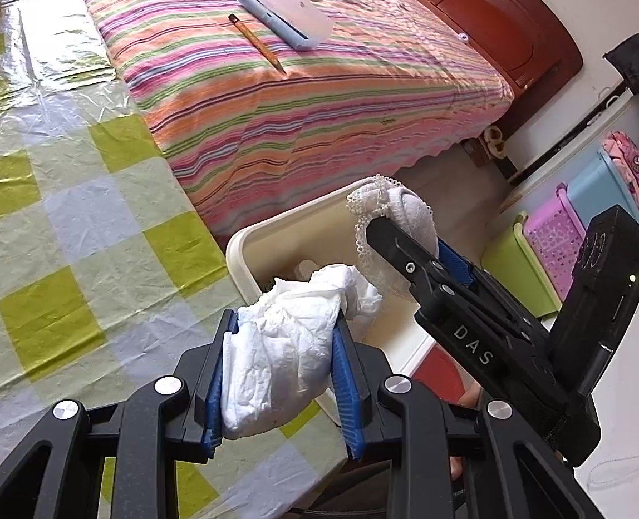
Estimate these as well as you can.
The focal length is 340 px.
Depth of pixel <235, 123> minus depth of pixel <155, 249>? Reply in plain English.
My estimate is 150 mm.
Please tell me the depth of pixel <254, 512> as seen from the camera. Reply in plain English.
That's 165 mm.
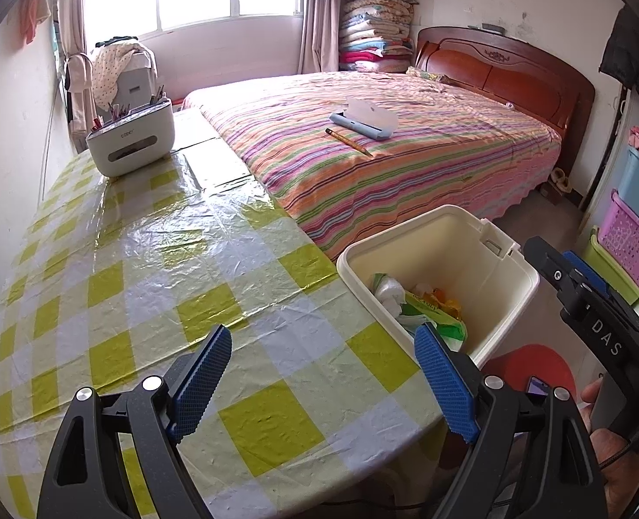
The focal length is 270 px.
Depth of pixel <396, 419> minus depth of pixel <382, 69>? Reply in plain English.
My estimate is -1864 mm.
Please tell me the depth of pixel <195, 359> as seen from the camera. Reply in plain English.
That's 88 mm.
